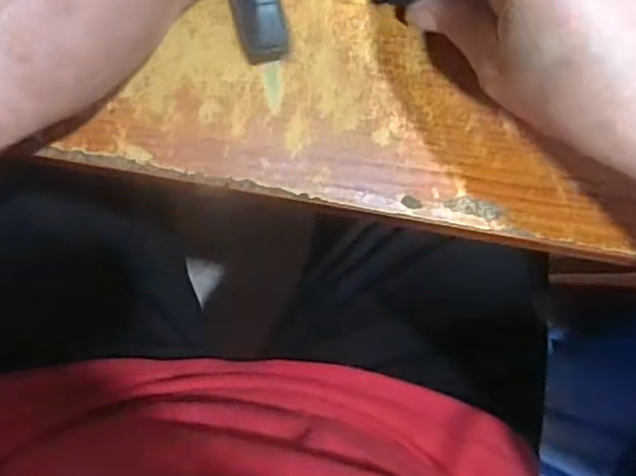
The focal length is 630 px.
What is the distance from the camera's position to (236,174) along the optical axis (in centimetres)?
27.2

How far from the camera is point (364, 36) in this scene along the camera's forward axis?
11.31 inches

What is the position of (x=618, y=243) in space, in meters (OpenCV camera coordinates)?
(0.122, -0.001, 0.303)

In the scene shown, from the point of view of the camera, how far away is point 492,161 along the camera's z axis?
294 millimetres

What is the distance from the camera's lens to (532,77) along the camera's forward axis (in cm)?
22.0

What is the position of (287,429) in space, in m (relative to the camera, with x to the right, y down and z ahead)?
(-0.021, 0.099, 0.359)

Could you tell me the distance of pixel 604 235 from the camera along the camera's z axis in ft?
0.990

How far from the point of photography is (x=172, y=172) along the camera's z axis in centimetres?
26.6

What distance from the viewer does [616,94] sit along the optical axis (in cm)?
21.0

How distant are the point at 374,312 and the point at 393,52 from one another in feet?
0.747

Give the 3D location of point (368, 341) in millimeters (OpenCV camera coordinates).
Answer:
(29, 69, 471)

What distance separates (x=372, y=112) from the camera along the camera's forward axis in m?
0.286

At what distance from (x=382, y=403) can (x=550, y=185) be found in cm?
19.9

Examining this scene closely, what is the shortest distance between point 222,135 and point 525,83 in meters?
0.120

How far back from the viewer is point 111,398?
0.385 metres
